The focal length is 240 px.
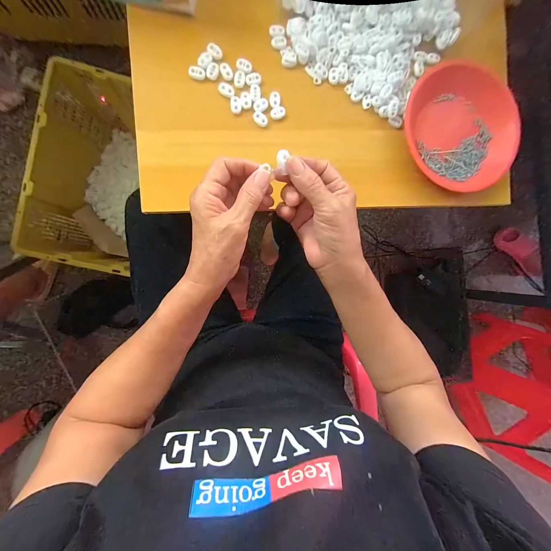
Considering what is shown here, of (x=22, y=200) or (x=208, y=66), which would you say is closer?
(x=208, y=66)

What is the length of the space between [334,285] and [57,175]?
78.5 cm

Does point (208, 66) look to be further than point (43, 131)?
No

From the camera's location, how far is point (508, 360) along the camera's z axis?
3.262ft

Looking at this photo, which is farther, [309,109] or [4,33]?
[4,33]

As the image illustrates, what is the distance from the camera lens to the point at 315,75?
35.5 cm

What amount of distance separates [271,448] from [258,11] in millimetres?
543

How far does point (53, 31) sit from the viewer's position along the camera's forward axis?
723mm

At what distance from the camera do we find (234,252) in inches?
9.12

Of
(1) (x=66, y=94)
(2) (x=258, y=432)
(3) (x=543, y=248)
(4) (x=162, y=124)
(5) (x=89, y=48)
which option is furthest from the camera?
(5) (x=89, y=48)

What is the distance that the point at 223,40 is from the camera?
0.340 meters

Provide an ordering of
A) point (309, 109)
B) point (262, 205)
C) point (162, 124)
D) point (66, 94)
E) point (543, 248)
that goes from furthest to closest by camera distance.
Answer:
point (66, 94)
point (543, 248)
point (309, 109)
point (162, 124)
point (262, 205)

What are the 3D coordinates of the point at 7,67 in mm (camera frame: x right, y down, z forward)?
(-793, -615, 705)

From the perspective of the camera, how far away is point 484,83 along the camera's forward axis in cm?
37.2

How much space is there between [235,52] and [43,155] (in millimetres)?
565

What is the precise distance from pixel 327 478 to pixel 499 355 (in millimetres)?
1285

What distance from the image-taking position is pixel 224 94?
0.337 m

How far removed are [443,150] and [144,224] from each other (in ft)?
1.738

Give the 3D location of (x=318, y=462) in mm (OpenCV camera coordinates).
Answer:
(33, 143, 183)

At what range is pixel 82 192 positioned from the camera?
28.11 inches

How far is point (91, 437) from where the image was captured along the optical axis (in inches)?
9.16

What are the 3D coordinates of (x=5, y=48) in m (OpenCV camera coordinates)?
(-0.770, -0.645, 0.680)

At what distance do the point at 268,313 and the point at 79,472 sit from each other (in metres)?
0.355
